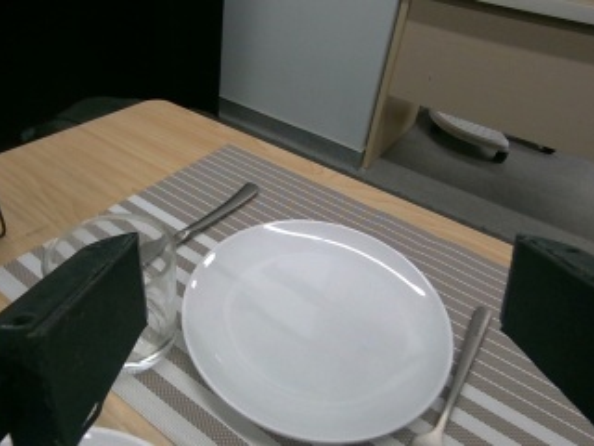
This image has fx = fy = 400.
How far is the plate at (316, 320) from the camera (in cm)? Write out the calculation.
Actual size ~ 19.3 cm
Edges: (184, 331), (450, 331)
Size in pixels = 450 - 184 = 266 px
Distance from the camera = focal length * actual size / size in pixels = 400 * 19.3 / 266 = 29.0 cm
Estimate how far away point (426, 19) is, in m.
1.267
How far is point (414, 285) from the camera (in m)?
0.335
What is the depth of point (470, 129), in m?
1.792
